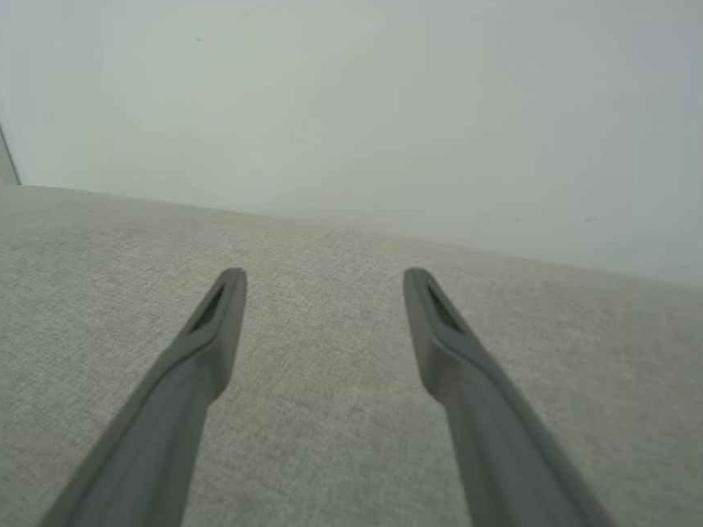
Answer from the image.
Relative to the camera, the plain pale wall at <370, 90> sits at a depth of 454 millimeters.
The depth of pixel <574, 439> is 138 millimeters.
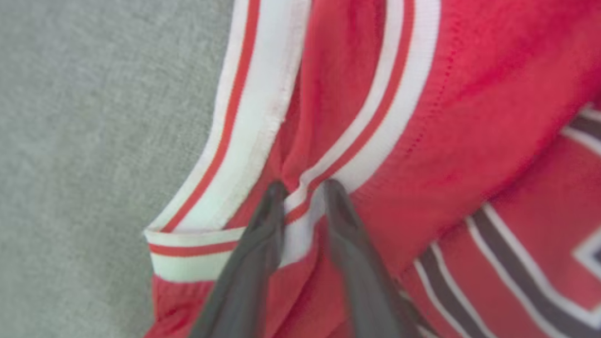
Relative to the camera, the garment at <464, 88> sits at a depth of 76 millimeters.
The depth of pixel <277, 10> is 82 millimeters.
